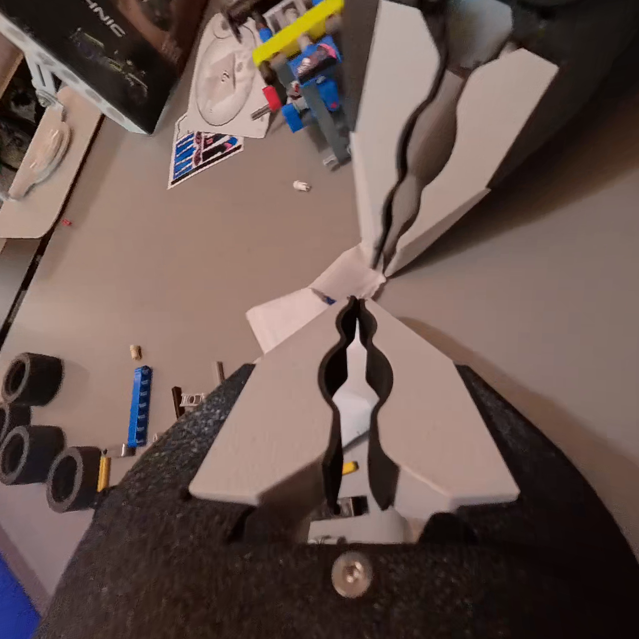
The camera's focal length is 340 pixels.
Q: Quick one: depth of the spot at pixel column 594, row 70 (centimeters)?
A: Estimated at 10.5 centimeters.
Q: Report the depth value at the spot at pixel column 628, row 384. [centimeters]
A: About 11.6 centimeters from the camera.
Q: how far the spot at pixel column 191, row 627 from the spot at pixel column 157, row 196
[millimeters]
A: Best guess: 346 millimeters.
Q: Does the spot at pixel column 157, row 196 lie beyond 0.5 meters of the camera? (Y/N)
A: N
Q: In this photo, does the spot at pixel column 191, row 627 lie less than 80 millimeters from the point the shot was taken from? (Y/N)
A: Y
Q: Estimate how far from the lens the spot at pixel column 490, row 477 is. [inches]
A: Estimated at 2.5 inches.
